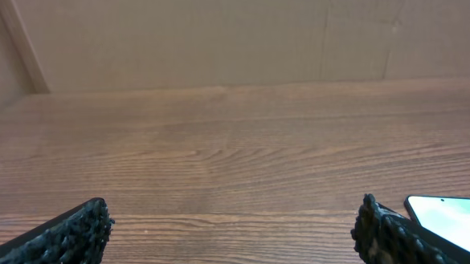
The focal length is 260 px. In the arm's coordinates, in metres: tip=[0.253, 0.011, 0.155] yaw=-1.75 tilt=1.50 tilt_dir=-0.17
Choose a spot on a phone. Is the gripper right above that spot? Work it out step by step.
Phone: pixel (453, 217)
Spot straight below the gripper: below the picture
Offset right in the picture ≈ 0.218 m
Offset up in the picture ≈ 0.118 m
Picture right, in the arm's axes = (cos(yaw), sin(yaw)) = (cos(-1.75), sin(-1.75)) = (-0.178, -0.984)
Picture up, in the arm's axes = (-sin(yaw), cos(yaw)) = (0.984, -0.178)
Move = offset right · picture right + offset up · picture up = 0.218 · (-0.178, -0.984) + 0.118 · (0.984, -0.178) = (0.077, -0.236) m
Goal = tip + move = (0.253, 0.011) + (0.077, -0.236) = (0.330, -0.225) m
Length of the move = √(0.077² + (-0.236)²) = 0.248 m
Lined up (within 0.02 m)? 0.248 ≥ 0.02, so no
